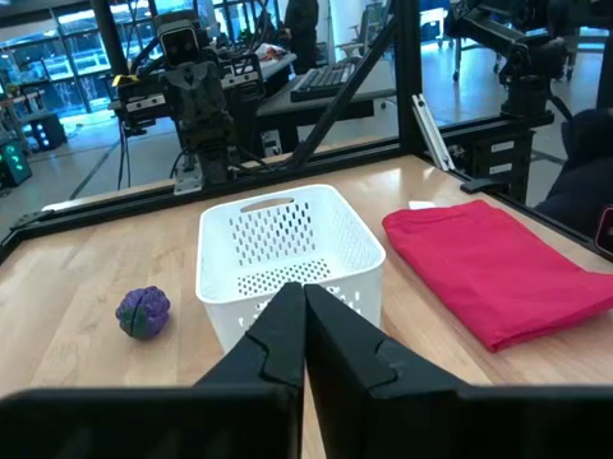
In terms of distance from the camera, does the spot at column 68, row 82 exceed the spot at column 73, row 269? Yes
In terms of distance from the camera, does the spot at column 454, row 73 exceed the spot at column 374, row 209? Yes
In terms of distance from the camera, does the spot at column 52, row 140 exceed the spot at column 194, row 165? Yes
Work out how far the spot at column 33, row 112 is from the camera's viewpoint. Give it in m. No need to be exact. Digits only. 4.0
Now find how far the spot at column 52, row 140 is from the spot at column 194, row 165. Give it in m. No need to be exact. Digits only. 4.3
